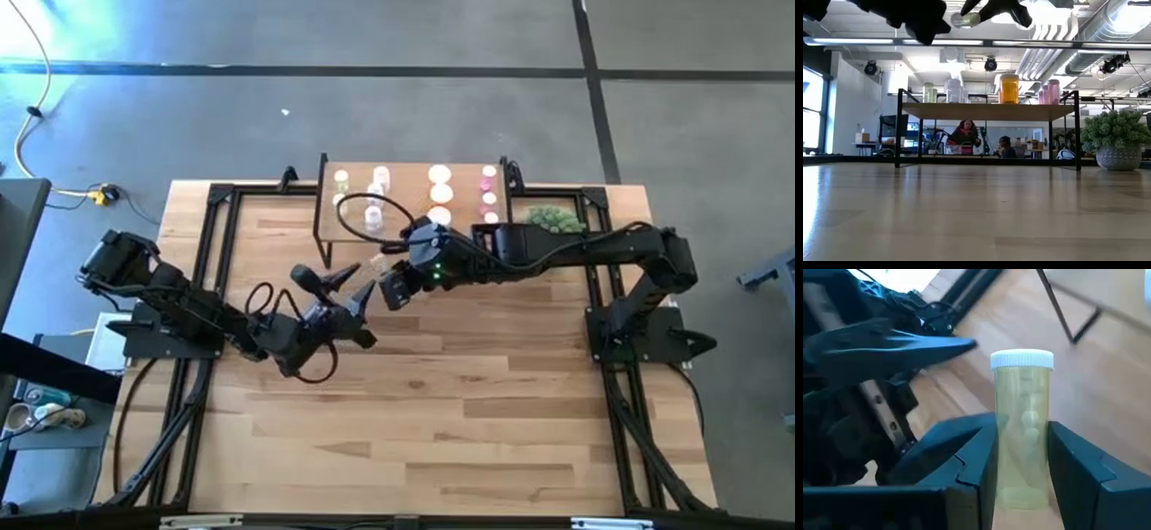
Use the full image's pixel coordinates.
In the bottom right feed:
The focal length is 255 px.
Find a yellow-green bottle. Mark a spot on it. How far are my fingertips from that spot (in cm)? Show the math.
Where the fingertips would meet: at (1024, 431), depth ≈ 10.9 cm
Yellow-green bottle: at (1022, 436), depth ≈ 10.2 cm
Ahead = object depth − fingertip depth = 10.2 − 10.9 = -0.7 cm
Right of the fingertips ≈ -0.1 cm
Down from the fingertips ≈ 0.1 cm
Distance = √(ahead² + right² + down²) = √((-0.7)² + (-0.1)² + 0.1²) = 0.7 cm
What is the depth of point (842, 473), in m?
0.144
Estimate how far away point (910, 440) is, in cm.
16.5
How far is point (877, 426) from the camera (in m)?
0.155
